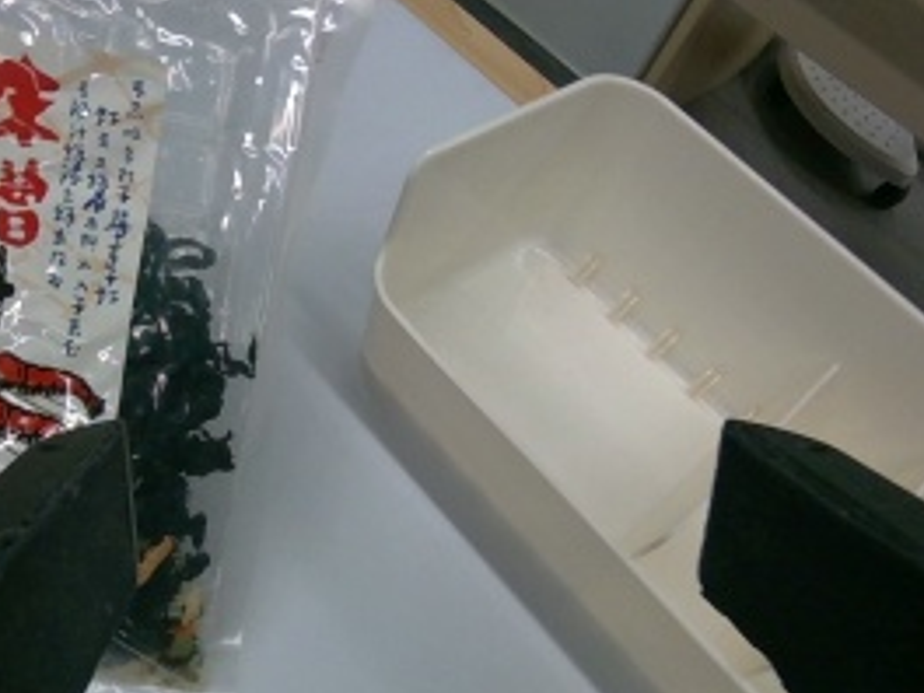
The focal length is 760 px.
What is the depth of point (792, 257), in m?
0.29
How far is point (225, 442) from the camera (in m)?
0.23
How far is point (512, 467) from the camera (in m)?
0.26
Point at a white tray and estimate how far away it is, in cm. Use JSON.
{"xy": [621, 302], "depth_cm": 35.1}
